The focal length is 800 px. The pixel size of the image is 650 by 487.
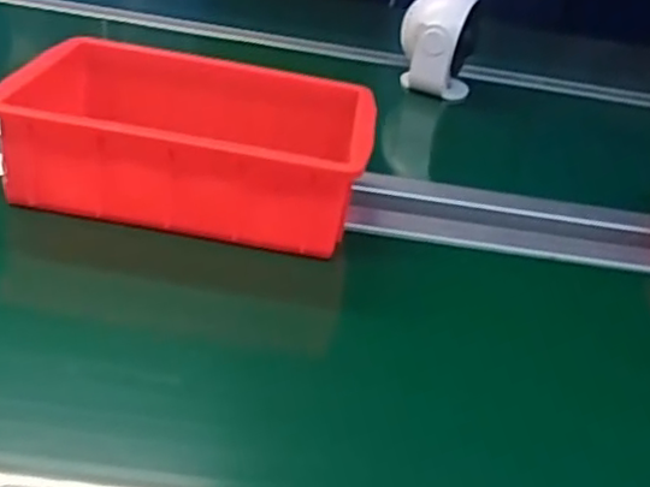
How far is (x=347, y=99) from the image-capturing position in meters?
0.78

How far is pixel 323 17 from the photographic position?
7.939 feet

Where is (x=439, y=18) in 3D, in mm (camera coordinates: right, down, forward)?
(152, -297, 1055)

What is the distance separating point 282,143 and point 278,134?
0.01 metres

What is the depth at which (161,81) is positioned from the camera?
2.643ft

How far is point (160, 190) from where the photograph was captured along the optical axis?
63.6cm

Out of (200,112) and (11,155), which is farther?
(200,112)

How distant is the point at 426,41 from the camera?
104.7 centimetres

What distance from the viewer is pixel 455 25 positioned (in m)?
1.04

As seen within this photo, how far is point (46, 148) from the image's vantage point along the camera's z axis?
2.032 feet

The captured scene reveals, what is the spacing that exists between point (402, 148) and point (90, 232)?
0.53 meters

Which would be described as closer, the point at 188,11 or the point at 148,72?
the point at 148,72

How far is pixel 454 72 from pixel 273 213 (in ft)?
1.71

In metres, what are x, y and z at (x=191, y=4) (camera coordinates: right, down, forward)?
(-0.422, -0.761, 2.548)

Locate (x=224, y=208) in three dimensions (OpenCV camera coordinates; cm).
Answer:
(-8.0, -2.8, 63.8)

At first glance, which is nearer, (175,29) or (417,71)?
(417,71)

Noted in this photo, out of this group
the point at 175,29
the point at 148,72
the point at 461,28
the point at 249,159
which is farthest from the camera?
the point at 175,29

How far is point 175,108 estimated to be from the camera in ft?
2.68

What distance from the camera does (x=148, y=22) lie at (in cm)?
136.2

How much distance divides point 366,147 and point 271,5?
1.94 metres

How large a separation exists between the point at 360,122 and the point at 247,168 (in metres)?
0.14

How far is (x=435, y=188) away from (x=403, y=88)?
27.6cm

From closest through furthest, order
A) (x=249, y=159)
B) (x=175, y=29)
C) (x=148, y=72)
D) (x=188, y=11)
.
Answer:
1. (x=249, y=159)
2. (x=148, y=72)
3. (x=175, y=29)
4. (x=188, y=11)
